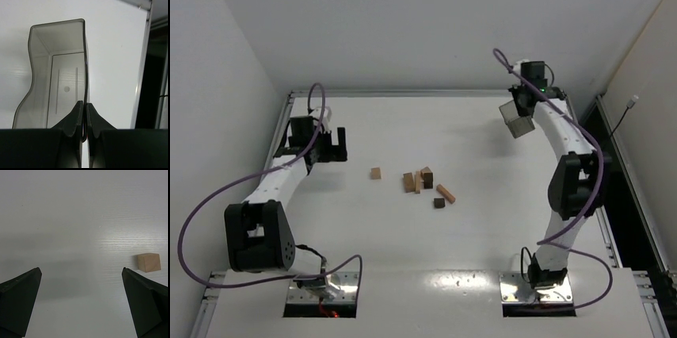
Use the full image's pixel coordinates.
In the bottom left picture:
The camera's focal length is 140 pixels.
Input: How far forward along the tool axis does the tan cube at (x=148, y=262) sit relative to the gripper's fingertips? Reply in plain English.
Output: The forward distance from the fingertips along the gripper's pointing direction to the tan cube at (x=148, y=262) is 6.2 centimeters.
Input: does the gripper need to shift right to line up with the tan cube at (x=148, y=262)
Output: yep
